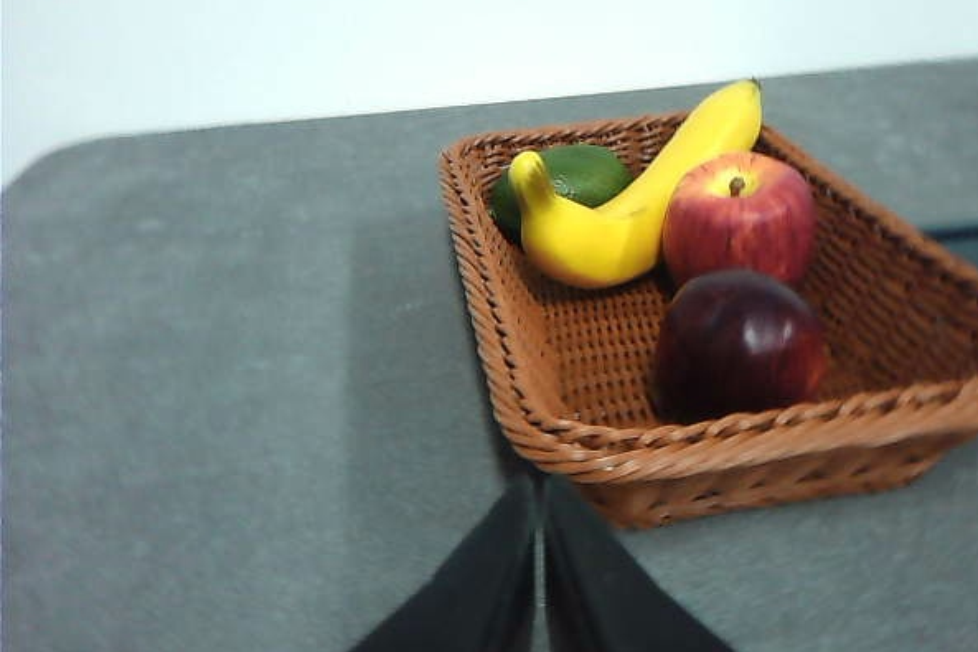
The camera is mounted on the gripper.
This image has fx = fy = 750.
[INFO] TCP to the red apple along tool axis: 214 mm
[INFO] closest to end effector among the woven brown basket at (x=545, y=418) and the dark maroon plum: the woven brown basket
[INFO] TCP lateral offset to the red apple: right by 86 mm
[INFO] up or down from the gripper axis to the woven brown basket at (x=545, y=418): down
